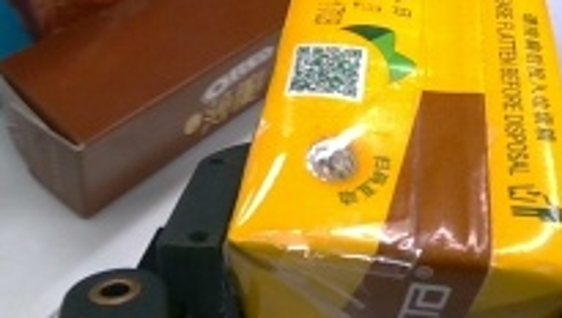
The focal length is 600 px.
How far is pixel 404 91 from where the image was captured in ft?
0.271

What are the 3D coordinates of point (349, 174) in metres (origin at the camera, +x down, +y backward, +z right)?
(0.002, -0.075, 0.009)

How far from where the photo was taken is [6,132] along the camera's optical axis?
0.868 ft

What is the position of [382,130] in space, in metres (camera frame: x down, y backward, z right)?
(-0.004, -0.079, 0.014)

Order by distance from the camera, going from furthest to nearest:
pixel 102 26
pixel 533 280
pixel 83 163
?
pixel 102 26, pixel 83 163, pixel 533 280

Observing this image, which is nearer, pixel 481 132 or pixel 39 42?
pixel 481 132

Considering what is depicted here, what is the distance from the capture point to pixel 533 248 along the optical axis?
0.225 feet

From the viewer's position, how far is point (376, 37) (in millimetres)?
89

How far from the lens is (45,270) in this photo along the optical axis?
9.19 inches

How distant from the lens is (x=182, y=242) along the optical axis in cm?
7.6

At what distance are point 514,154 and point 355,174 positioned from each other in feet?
0.071

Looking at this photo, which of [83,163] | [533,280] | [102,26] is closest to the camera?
[533,280]

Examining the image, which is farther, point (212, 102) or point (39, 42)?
point (212, 102)

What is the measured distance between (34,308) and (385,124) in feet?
0.620

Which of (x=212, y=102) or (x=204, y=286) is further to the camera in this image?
(x=212, y=102)

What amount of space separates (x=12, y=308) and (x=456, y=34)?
0.197m

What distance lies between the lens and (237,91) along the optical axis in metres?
0.269

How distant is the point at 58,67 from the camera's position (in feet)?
0.725

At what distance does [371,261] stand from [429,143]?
1.9 cm

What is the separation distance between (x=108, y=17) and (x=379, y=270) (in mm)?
199

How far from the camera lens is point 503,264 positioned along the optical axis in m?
0.068

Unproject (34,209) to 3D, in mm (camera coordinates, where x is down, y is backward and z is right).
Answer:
(21, -247, -99)

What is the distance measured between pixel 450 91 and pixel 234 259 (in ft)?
0.124
